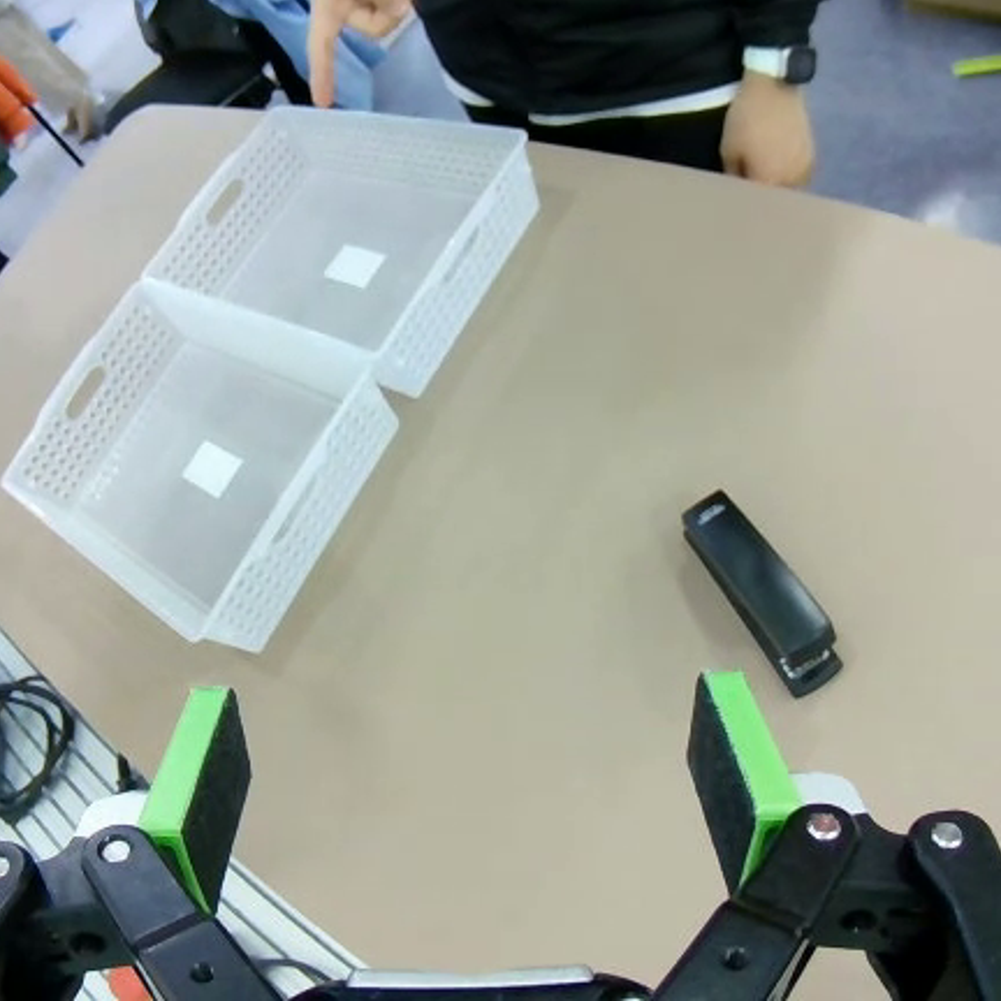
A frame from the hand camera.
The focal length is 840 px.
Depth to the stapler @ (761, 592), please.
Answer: 40 centimetres.
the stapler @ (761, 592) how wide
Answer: 3 centimetres.
